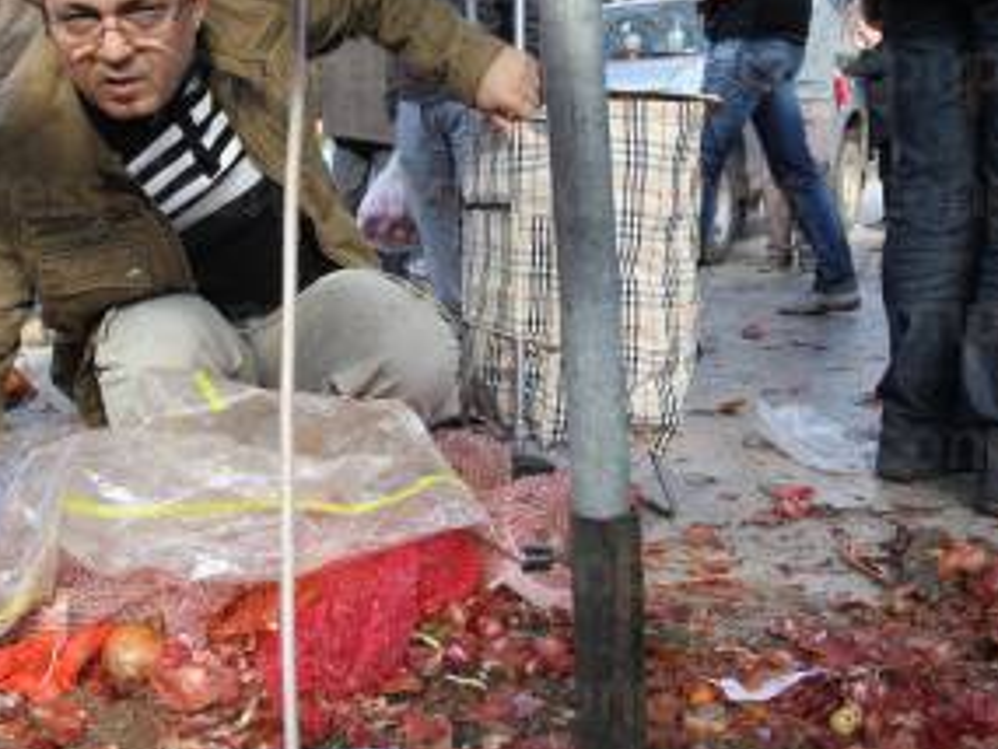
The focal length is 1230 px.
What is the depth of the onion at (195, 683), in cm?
198.6
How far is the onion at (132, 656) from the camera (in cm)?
206.1
